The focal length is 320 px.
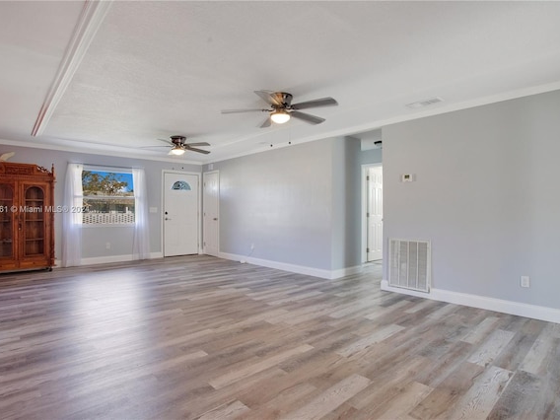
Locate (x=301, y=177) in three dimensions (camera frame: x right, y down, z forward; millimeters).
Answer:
(408, -616, 6228)

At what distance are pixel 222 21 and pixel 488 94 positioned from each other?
3216 mm

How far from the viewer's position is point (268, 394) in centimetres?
214

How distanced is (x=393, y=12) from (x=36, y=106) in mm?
4429

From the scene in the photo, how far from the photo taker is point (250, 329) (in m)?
3.29

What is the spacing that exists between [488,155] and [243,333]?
3540 millimetres

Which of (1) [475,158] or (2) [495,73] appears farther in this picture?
(1) [475,158]

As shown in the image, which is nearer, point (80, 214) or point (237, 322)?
point (237, 322)

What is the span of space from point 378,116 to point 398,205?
135cm

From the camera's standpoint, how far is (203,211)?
9056mm

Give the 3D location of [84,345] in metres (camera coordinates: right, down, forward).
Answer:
(-1.76, 1.22, 2.90)

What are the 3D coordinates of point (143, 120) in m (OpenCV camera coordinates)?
(-2.07, -1.35, 4.88)

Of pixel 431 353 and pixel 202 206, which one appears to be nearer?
pixel 431 353

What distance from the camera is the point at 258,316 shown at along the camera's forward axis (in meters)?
3.67

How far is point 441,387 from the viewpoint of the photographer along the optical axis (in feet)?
7.35

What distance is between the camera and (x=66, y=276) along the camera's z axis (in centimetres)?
589

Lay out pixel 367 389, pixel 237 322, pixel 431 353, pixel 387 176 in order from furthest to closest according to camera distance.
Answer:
1. pixel 387 176
2. pixel 237 322
3. pixel 431 353
4. pixel 367 389

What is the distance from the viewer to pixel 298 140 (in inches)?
245

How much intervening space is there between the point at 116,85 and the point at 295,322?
3227mm

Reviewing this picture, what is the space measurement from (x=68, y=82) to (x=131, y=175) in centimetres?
468

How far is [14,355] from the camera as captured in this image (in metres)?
2.70

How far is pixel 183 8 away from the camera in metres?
2.18

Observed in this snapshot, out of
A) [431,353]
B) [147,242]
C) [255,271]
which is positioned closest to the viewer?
[431,353]
